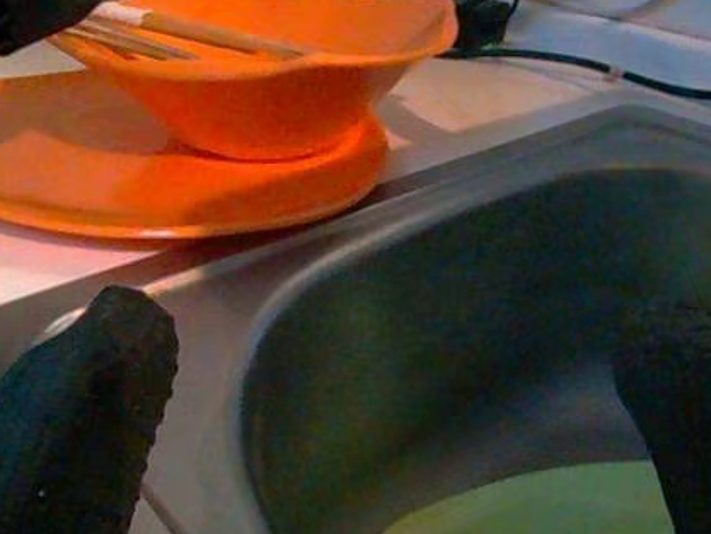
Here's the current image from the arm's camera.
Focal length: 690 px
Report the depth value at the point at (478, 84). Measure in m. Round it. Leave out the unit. 0.48
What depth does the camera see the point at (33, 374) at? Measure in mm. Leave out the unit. 73
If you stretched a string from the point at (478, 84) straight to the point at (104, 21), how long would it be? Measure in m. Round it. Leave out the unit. 0.26
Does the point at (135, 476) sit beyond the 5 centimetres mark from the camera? yes
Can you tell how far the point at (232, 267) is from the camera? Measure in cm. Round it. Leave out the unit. 26
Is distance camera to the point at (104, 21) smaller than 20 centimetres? no
